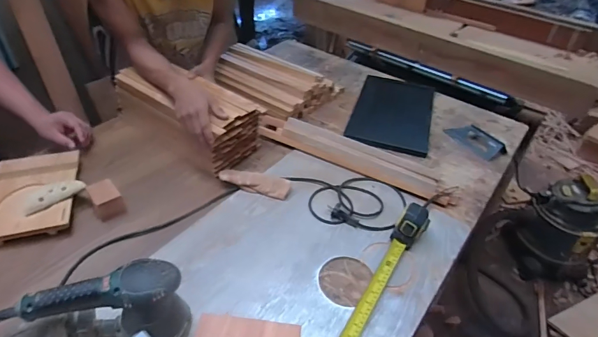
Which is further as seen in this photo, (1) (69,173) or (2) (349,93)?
(2) (349,93)

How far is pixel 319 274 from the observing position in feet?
2.531

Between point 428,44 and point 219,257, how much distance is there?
1140 mm

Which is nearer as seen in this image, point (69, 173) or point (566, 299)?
point (69, 173)

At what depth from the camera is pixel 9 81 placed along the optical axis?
98.2 centimetres

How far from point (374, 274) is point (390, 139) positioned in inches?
19.14

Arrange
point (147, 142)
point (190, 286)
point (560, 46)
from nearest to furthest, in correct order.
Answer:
point (190, 286)
point (147, 142)
point (560, 46)

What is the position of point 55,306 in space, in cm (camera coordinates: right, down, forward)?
(-34.6, 19.6, 55.2)

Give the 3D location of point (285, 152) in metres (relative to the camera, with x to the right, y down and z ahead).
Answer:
(-0.037, -0.043, 1.066)

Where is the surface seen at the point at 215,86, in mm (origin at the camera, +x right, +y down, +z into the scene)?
(-220, -215, 1023)

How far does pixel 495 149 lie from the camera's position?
109.6 centimetres

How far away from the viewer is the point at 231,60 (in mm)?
1259

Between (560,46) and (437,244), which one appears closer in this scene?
(437,244)

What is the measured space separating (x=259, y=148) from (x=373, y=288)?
0.501 meters

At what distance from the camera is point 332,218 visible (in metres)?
0.875

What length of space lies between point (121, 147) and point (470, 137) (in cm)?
98.5

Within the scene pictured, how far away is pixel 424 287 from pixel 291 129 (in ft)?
1.773

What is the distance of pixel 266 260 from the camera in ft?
2.558

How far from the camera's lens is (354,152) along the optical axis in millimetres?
1034

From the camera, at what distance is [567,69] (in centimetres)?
155.4

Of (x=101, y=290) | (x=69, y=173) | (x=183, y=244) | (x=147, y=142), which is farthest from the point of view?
(x=147, y=142)

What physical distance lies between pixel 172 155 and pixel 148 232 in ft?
0.809

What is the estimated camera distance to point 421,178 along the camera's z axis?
0.971 m
